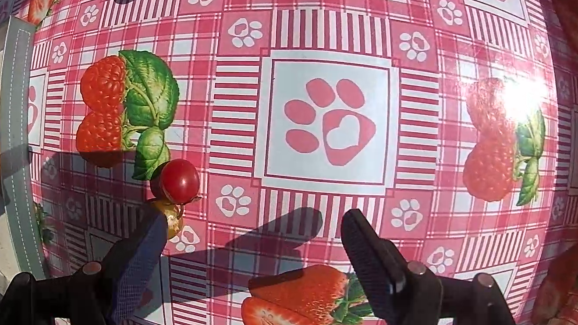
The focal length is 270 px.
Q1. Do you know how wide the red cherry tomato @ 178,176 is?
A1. 2.1 cm

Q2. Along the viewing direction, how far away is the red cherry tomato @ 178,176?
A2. 13.5 cm

